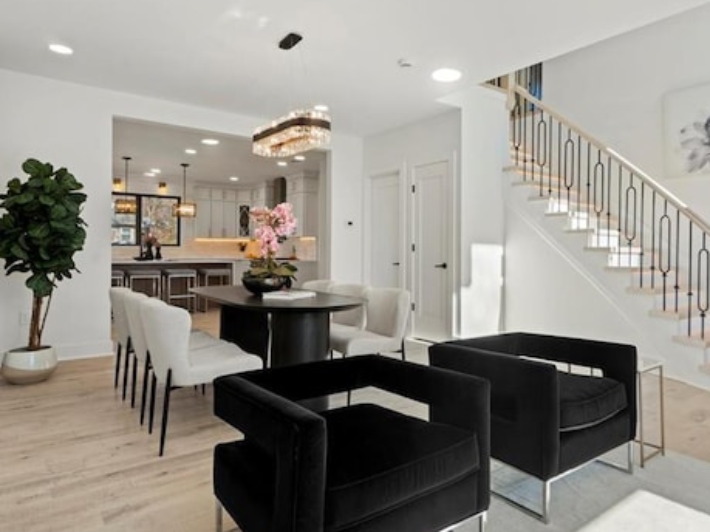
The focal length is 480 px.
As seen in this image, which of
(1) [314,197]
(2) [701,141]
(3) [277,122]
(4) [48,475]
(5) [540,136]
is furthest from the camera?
(1) [314,197]

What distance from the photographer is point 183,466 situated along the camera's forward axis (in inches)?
101

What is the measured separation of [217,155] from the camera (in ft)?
26.8

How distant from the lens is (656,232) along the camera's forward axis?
5327mm

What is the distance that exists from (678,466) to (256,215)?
2941mm

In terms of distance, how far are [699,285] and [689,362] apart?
46.9 inches

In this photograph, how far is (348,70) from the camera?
4338 mm

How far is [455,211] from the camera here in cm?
547

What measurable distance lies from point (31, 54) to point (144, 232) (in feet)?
21.6

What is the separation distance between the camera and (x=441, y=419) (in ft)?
6.01

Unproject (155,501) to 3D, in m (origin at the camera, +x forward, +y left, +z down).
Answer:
(2.21, 0.87, 1.04)

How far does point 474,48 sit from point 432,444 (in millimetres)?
3301

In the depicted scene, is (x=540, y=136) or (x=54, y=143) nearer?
(x=54, y=143)

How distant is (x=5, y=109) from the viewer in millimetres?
4701

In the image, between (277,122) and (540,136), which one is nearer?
(277,122)

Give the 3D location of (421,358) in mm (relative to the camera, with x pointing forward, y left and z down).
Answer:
(4841, -691, 935)

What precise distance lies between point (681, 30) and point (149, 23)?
5.44 metres

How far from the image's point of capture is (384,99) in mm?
5162

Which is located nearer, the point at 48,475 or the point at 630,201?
the point at 48,475

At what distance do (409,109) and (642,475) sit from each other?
14.4ft

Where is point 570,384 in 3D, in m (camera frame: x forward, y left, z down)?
(2.16, -1.01, 0.55)

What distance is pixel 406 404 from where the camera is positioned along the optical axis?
137 inches

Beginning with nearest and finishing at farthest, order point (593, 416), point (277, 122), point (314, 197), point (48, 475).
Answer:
point (593, 416)
point (48, 475)
point (277, 122)
point (314, 197)
